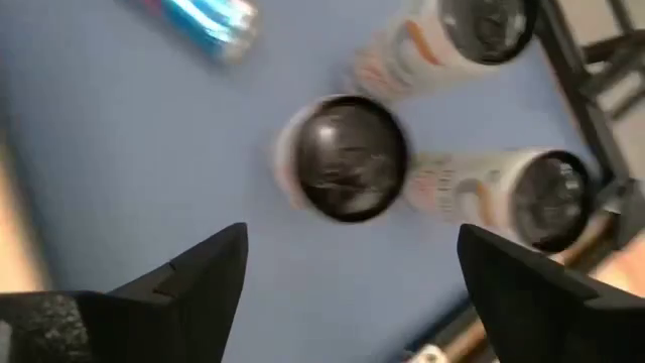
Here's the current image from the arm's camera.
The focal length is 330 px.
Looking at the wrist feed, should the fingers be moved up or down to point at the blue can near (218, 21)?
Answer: Up
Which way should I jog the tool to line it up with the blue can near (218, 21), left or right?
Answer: Left
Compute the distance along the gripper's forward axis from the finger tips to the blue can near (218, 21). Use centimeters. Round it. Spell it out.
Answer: Fifteen centimetres
